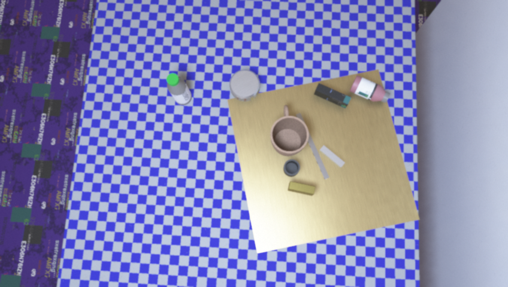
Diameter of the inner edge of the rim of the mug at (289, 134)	9 centimetres
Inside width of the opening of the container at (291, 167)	4 centimetres
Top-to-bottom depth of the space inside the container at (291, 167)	3 centimetres
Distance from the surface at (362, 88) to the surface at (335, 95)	8 centimetres
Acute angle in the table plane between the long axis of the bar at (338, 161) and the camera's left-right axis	41 deg
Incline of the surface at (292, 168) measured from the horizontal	1 deg
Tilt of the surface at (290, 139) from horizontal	0 deg
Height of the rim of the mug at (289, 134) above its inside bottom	9 centimetres
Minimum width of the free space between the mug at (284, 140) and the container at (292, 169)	1 centimetre
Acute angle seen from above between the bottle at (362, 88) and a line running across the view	25 deg
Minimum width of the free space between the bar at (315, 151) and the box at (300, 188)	4 centimetres
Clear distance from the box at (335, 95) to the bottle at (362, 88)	2 centimetres
